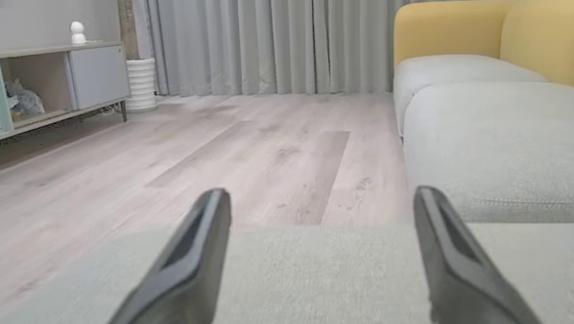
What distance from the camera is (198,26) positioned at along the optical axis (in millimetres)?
3864

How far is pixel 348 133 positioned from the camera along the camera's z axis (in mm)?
2480

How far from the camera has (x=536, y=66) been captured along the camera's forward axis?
1.999 metres

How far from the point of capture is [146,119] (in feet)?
10.034

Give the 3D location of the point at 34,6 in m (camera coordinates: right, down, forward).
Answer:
(-1.432, -0.885, 2.745)

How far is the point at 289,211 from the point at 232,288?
112.6 centimetres

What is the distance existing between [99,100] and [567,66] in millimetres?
2366

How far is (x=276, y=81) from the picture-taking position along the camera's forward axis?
3855mm

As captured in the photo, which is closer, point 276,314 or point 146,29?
point 276,314

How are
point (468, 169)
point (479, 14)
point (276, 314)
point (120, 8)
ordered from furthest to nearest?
point (120, 8) → point (479, 14) → point (468, 169) → point (276, 314)

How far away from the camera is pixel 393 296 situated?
357mm

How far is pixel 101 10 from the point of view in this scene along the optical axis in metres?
3.355

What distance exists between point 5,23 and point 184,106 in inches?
48.73

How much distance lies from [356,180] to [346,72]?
84.43 inches

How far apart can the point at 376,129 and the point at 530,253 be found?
85.14 inches

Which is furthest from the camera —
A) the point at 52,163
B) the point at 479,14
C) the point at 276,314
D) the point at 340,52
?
the point at 340,52

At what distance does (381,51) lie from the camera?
11.977 ft

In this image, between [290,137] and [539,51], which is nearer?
[539,51]

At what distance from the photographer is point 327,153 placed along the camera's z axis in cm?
213.9

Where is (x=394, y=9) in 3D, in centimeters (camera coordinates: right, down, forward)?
(83.2, -117.2, 355.2)

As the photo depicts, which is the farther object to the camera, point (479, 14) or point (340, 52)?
point (340, 52)

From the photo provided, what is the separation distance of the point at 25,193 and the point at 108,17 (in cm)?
200.3

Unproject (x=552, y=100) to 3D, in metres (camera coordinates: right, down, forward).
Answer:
(0.701, -0.163, 1.188)
